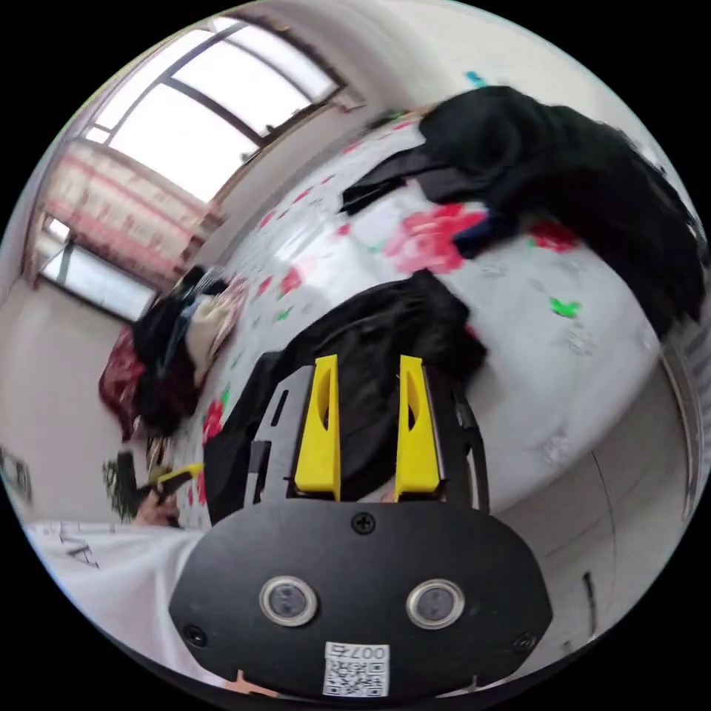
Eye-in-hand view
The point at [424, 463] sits 64 millimeters from the camera.
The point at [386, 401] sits 264 millimeters from the camera.
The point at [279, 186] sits 1439 millimeters from the camera.
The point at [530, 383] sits 198 millimeters from the camera.
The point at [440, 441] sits 70 millimeters from the camera.
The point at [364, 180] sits 571 millimeters from the camera.
